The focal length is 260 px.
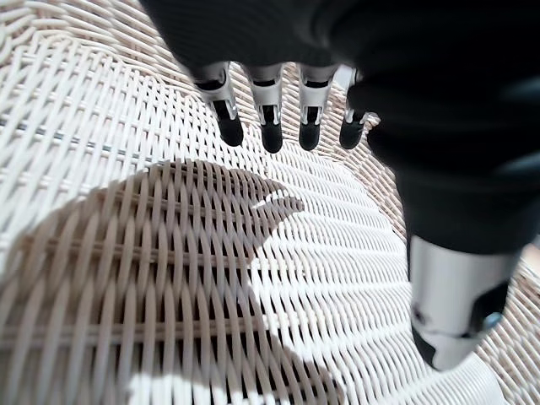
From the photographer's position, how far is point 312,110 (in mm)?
138

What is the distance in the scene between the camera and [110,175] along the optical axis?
4.48 inches

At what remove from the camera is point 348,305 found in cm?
15.0

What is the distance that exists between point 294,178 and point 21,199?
6.54 inches

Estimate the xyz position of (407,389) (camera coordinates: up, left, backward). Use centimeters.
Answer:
(-8.7, -6.6, -13.4)

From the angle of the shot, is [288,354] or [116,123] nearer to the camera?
[288,354]

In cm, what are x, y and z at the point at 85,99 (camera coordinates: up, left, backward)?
(5.9, 9.5, -13.3)

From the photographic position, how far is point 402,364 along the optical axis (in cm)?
14.5

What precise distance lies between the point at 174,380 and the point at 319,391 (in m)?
0.06

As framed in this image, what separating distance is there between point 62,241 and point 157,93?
0.421ft

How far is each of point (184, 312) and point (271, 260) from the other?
0.06m

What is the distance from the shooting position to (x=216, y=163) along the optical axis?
0.17 meters

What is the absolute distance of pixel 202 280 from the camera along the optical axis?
4.23 inches

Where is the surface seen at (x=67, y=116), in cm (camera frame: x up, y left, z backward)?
(4.6, 9.5, -12.0)

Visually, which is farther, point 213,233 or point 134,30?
point 134,30

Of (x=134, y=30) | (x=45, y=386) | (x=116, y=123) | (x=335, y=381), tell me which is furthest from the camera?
(x=134, y=30)

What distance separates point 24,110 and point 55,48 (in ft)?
0.19

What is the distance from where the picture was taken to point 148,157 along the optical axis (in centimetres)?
13.4

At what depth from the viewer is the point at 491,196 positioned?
0.05m

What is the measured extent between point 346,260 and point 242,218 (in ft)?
0.26

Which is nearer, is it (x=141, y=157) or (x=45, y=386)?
(x=45, y=386)

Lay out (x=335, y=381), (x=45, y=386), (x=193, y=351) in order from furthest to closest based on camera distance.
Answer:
(x=335, y=381) → (x=193, y=351) → (x=45, y=386)

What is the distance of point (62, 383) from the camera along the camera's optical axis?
2.57 inches
